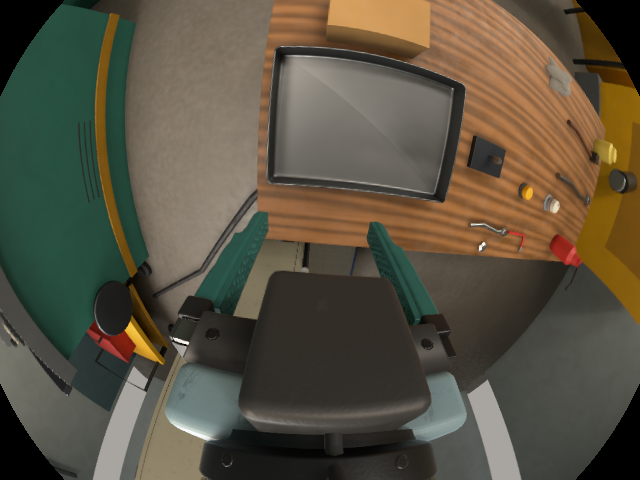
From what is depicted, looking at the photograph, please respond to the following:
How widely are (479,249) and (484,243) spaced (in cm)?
2.7

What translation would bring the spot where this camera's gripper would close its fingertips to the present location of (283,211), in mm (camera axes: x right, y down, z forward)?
(-90, -60, 351)

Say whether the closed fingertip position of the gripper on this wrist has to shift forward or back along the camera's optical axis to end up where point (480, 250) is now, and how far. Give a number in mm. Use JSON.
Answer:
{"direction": "forward", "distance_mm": 396}

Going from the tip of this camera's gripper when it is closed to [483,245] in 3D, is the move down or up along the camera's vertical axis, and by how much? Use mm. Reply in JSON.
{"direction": "down", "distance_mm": 30}

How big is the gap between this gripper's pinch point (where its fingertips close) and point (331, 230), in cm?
37.9

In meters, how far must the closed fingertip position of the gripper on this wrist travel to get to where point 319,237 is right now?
0.39

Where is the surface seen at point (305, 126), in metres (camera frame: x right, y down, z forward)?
(-0.032, -0.247, 0.413)

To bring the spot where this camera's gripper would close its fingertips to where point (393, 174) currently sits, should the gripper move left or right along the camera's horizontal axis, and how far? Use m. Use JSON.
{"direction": "right", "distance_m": 0.176}

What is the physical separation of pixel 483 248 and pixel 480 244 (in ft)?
0.06

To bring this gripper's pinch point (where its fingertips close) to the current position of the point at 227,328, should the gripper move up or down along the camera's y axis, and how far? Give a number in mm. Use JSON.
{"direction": "down", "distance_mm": 38}

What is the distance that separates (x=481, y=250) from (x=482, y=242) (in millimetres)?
27

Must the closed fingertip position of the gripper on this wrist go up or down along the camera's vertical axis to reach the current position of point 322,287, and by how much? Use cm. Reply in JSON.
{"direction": "down", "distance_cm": 2.2}

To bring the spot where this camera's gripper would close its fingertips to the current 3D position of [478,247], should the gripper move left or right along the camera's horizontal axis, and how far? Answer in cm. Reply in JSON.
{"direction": "right", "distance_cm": 53.0}

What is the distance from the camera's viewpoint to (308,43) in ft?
1.04

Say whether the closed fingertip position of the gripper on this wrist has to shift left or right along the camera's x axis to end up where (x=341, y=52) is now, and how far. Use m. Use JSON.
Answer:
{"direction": "right", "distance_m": 0.044}

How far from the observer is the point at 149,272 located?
1.58 meters

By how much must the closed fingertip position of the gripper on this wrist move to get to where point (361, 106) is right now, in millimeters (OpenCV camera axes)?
(91, -278, 221)

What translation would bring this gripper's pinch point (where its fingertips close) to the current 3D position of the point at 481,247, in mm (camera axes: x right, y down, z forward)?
(535, 36, 389)

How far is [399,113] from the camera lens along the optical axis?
1.290 ft

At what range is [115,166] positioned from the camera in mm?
976
